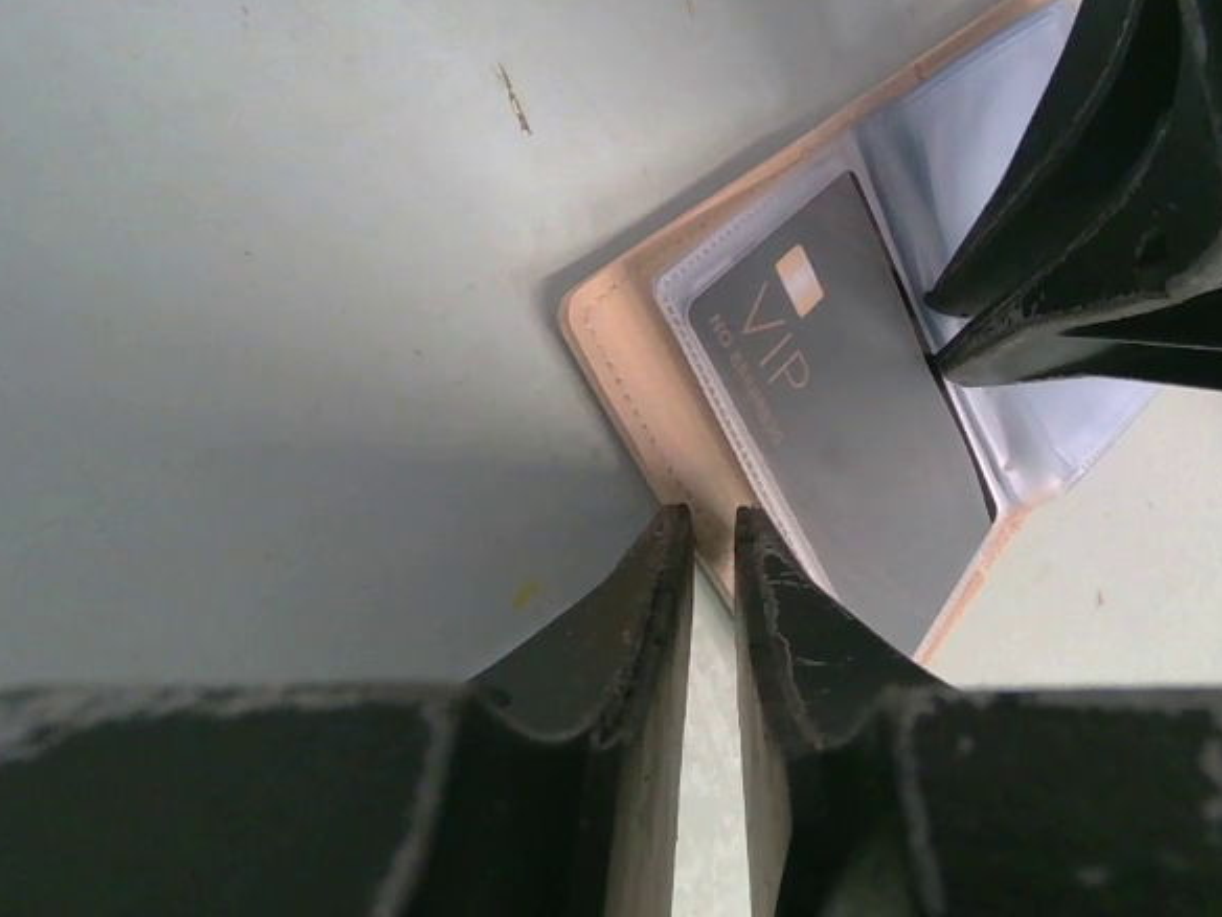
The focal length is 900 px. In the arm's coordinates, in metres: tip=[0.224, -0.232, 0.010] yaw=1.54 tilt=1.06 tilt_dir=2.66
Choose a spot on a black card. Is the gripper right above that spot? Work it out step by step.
Black card: at (802, 315)
Spot straight below the gripper: (683, 521)
Offset right in the image ≈ 0.018 m
Offset up in the image ≈ 0.036 m
Image right, in the arm's axes = (cos(yaw), sin(yaw)) = (cos(1.54), sin(1.54)) = (0.031, 1.000)
Image up, in the arm's axes = (-sin(yaw), cos(yaw)) = (-1.000, 0.031)
Move = offset right × image right + offset up × image up = 0.018 × (0.031, 1.000) + 0.036 × (-1.000, 0.031) = (-0.035, 0.019) m
New position = tip + move = (0.224, -0.232) + (-0.035, 0.019) = (0.189, -0.213) m
Length of the move = √((-0.035)² + 0.019²) = 0.040 m
Lined up (within 0.02 m)? 0.040 ≥ 0.02, so no
